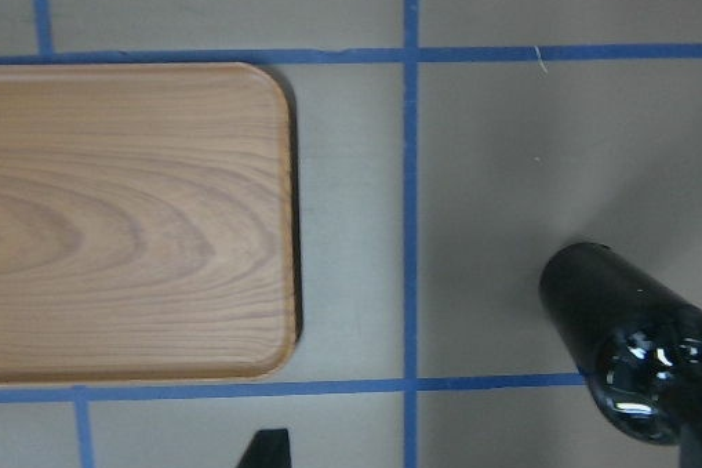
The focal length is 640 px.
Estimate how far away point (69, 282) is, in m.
0.453
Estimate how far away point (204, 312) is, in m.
0.460
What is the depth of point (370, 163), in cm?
44.6
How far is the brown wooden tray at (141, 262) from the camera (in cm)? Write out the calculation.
Actual size ≈ 22.4 cm
Edge pixels: (137, 65), (141, 378)
Size in the image = √((141 - 137)² + (378 - 65)²) = 313 px
Distance = focal length × actual size / size in the image = 640 × 22.4 / 313 = 45.8 cm
